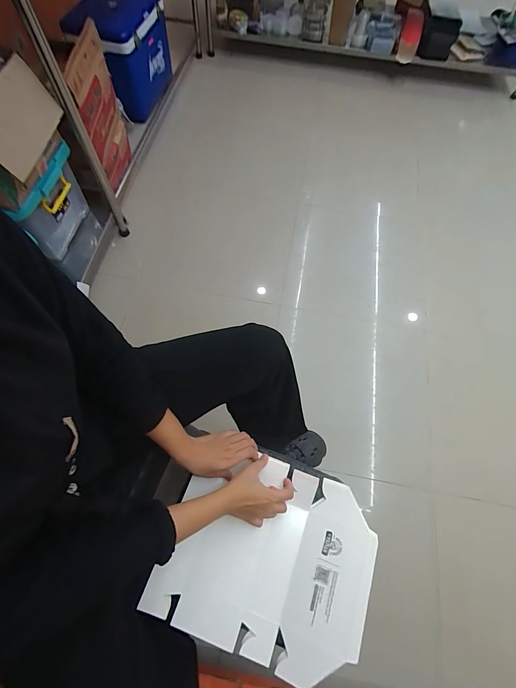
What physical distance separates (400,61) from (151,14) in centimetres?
151.7

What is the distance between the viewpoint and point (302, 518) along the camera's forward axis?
1.927ft

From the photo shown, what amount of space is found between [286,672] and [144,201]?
5.660ft

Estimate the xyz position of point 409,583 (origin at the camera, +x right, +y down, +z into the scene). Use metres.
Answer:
(0.482, 0.763, 1.021)

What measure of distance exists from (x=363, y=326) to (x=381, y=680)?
42.79 inches

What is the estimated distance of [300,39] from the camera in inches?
77.19

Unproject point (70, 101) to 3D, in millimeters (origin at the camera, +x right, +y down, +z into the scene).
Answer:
(-556, -720, 950)

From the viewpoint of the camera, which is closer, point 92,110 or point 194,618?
point 194,618

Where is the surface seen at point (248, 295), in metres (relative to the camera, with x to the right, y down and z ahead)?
(-0.043, -0.220, 1.442)

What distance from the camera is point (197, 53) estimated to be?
6.352ft

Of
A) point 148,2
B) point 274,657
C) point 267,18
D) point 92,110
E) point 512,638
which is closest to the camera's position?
point 274,657

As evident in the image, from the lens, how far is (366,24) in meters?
1.93

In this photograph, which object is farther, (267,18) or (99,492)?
(267,18)

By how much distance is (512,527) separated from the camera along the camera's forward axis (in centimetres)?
104.3

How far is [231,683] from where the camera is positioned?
2.321 feet

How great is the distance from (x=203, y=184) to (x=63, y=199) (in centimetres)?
78.8

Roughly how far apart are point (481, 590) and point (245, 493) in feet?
3.22

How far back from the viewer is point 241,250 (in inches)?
62.94

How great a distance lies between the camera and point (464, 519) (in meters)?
1.05

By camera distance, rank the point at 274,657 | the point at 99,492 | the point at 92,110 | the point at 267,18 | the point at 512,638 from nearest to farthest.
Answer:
the point at 99,492, the point at 274,657, the point at 512,638, the point at 92,110, the point at 267,18

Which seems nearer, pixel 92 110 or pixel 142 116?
pixel 92 110

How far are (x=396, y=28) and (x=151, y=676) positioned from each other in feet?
9.98

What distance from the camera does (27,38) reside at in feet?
2.67
